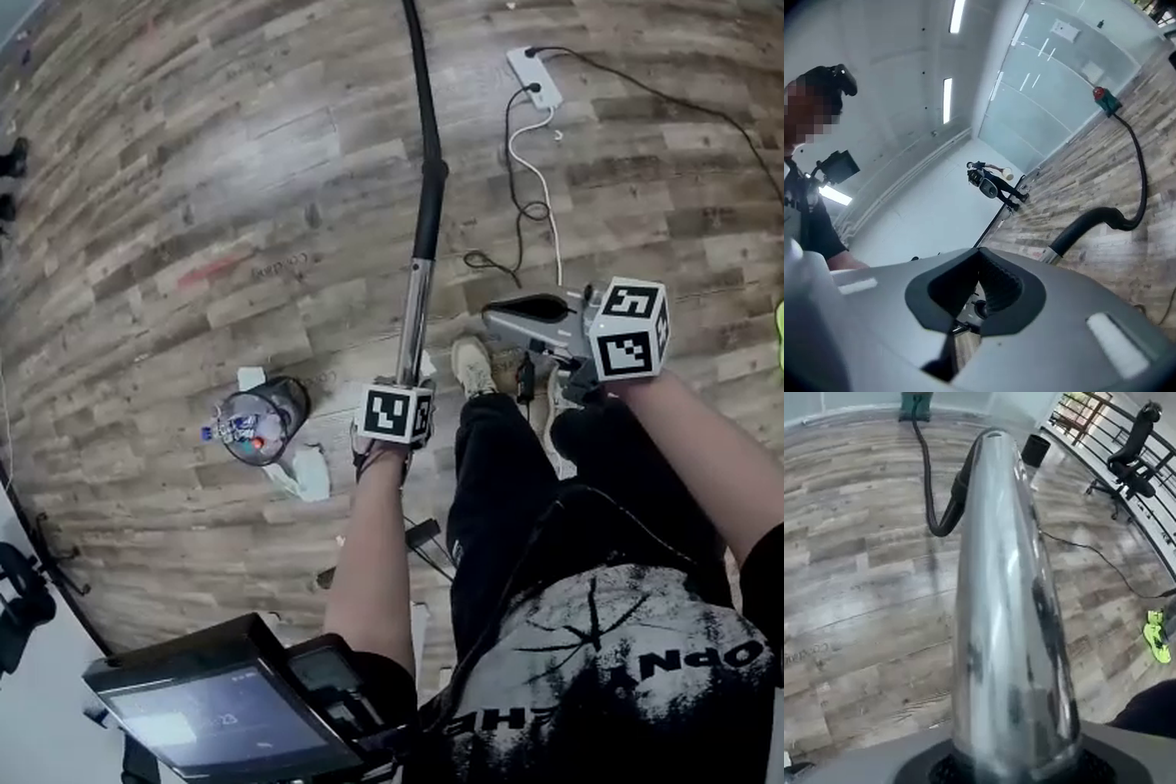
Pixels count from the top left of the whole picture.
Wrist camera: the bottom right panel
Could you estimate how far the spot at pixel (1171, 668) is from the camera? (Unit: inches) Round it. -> Looks like 35 in.
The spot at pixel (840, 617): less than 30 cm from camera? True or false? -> false
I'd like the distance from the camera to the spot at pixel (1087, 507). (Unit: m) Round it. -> Somewhere near 1.62 m.
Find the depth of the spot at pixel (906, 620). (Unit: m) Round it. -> 0.71 m.
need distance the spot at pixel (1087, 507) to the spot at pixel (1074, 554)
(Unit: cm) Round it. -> Looks like 81 cm.
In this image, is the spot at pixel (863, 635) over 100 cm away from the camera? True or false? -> false
